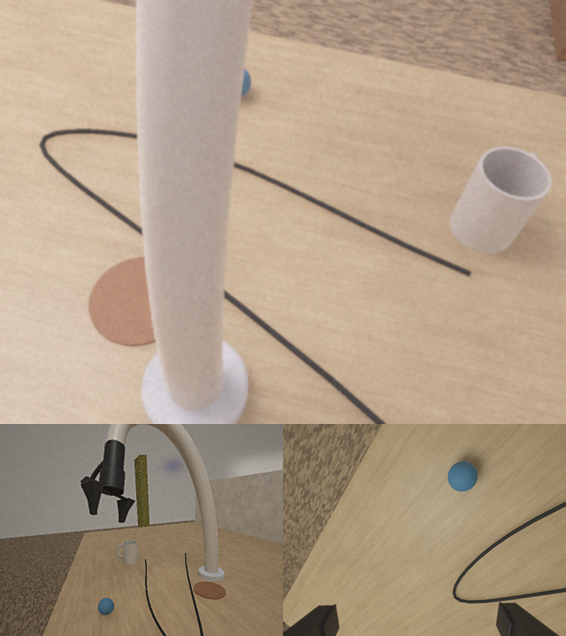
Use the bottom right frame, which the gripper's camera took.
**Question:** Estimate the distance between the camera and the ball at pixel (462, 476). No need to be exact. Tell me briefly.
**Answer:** The depth is 28 cm.

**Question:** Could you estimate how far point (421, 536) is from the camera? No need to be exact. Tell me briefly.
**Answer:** Somewhere near 40 cm.

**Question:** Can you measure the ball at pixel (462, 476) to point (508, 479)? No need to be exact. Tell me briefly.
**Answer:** My estimate is 7 cm.

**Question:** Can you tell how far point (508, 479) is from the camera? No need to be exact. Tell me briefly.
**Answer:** The depth is 31 cm.

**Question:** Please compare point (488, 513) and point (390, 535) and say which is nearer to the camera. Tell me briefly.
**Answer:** Point (488, 513) is the nearer one.

